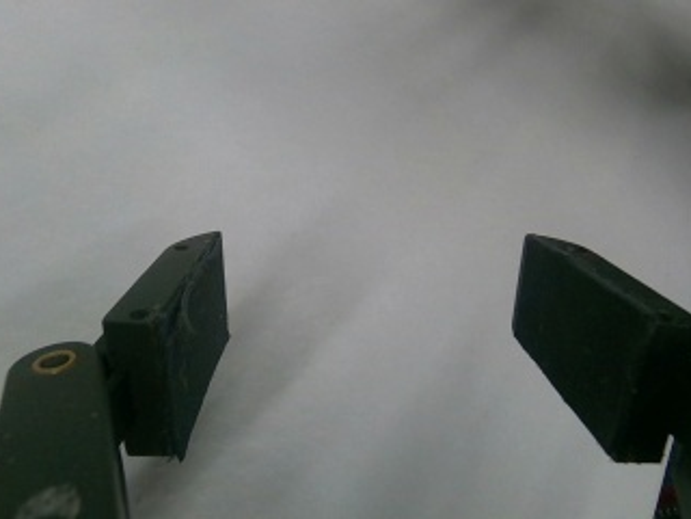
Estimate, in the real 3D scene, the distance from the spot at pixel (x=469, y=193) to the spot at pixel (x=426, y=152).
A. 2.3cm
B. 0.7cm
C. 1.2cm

A

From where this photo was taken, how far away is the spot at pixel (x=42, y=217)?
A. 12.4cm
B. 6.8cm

A

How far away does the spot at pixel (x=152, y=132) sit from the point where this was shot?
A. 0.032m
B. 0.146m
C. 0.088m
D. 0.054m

B

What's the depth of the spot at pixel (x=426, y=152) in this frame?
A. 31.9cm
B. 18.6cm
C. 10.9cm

B

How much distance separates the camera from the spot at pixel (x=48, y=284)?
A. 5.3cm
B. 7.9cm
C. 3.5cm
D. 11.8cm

D

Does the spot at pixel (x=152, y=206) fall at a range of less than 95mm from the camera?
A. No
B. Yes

A

